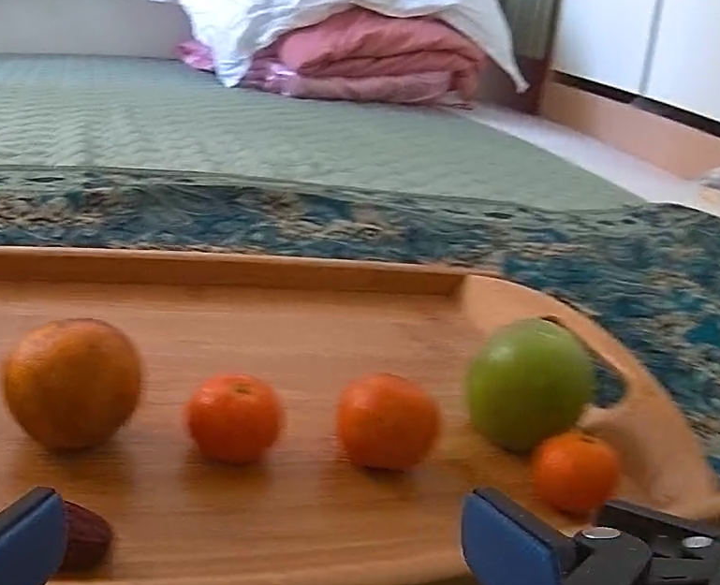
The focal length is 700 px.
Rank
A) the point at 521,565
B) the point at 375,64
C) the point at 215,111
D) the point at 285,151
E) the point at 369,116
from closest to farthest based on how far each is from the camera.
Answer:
the point at 521,565 < the point at 285,151 < the point at 215,111 < the point at 369,116 < the point at 375,64

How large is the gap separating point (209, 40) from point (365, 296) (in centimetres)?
112.8

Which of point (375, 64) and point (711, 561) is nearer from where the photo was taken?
point (711, 561)

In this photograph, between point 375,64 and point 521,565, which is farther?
point 375,64

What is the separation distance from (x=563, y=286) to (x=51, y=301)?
40.0 cm

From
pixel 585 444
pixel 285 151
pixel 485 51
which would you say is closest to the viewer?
pixel 585 444

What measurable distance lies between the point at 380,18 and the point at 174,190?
3.309ft

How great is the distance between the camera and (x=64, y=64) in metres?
1.36

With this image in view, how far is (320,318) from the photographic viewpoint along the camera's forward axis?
39.4 centimetres

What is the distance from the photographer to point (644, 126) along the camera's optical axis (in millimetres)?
1506

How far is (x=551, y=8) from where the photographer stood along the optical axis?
1.77 m

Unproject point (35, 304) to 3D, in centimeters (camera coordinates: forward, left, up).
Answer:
(33.8, 16.9, -0.5)

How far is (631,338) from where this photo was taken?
47.9 centimetres

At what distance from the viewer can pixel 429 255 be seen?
55.9 centimetres

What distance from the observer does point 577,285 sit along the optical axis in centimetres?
57.2

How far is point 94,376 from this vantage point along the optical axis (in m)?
0.22

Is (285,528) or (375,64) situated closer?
(285,528)

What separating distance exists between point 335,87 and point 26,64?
0.67 metres

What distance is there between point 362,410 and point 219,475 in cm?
5.9

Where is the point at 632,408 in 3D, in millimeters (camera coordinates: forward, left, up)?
(329, -138, -56)

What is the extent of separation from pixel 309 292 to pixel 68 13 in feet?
4.64

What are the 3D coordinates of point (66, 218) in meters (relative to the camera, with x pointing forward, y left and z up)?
(0.473, 0.210, 0.055)

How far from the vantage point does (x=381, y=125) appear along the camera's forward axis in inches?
47.14
